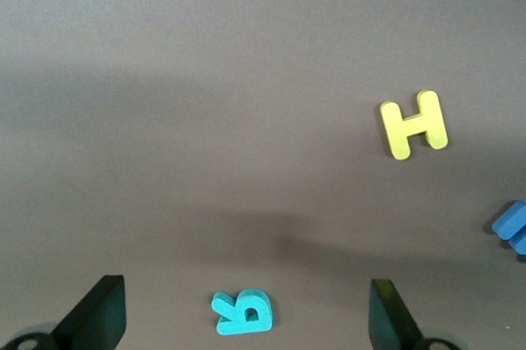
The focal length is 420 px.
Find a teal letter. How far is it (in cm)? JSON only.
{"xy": [243, 312], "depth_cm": 24.8}
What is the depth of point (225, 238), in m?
0.246
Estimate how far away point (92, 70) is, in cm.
22.8
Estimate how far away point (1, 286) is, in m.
0.261
